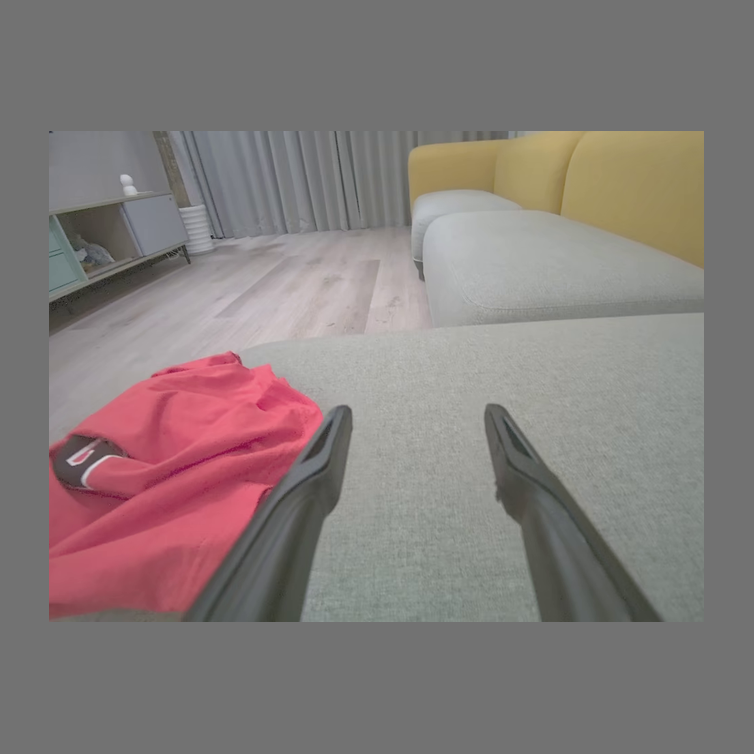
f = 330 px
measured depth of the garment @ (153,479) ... 19.6 centimetres
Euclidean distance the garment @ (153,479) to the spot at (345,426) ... 15.9 centimetres
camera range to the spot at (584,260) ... 64.4 centimetres
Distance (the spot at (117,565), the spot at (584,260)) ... 80.3 centimetres
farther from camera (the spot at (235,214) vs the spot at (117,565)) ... The spot at (235,214)
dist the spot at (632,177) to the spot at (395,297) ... 101.6 centimetres
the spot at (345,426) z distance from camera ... 9.6 centimetres
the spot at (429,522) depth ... 19.1 centimetres
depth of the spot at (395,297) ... 164.4 centimetres
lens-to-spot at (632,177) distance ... 92.0 centimetres
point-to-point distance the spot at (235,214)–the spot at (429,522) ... 403.2 centimetres
